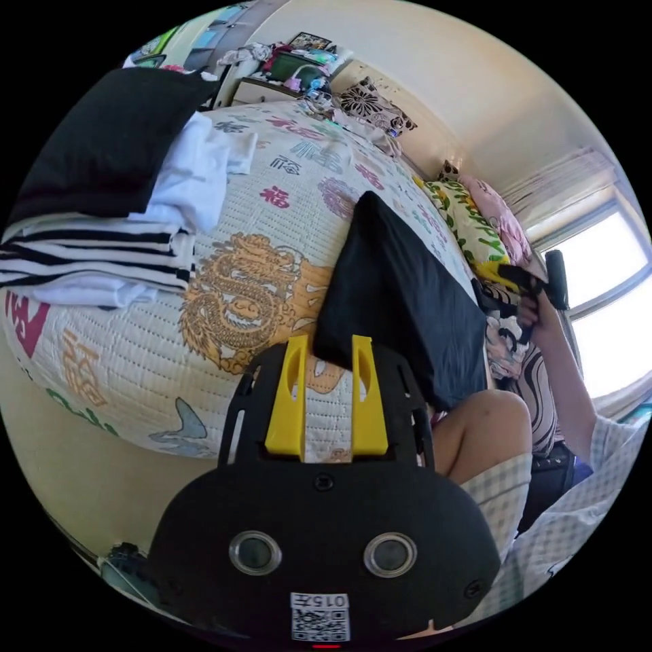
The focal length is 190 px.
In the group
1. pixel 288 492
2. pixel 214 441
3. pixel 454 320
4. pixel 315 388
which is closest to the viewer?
pixel 288 492

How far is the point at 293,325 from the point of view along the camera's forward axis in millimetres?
231

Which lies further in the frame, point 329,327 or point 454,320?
point 454,320

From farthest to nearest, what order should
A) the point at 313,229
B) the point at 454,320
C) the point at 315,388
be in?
the point at 454,320, the point at 313,229, the point at 315,388

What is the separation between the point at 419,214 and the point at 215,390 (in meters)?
0.941

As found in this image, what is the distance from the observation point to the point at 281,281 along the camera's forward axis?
0.781ft

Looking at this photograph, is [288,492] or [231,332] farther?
[231,332]

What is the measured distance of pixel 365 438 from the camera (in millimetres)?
64

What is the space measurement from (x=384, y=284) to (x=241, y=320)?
0.778 ft

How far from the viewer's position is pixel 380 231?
340mm

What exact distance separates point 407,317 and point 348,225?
0.730 feet

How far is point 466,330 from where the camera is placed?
0.529 metres

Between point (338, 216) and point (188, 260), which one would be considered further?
point (338, 216)

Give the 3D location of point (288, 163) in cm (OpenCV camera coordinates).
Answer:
(-9.4, -38.2, 32.3)

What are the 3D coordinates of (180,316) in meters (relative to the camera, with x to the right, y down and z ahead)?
(-0.151, -0.017, 0.158)

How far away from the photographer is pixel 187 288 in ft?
0.546

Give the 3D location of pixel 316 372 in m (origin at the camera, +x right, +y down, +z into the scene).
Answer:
(-0.016, 0.047, 0.229)

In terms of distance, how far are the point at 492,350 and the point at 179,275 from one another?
1084mm

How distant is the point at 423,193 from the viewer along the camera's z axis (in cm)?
111.1

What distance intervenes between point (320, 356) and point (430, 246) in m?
0.632

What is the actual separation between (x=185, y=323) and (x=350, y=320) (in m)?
0.205

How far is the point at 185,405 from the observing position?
0.464 feet

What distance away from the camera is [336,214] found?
34.7cm
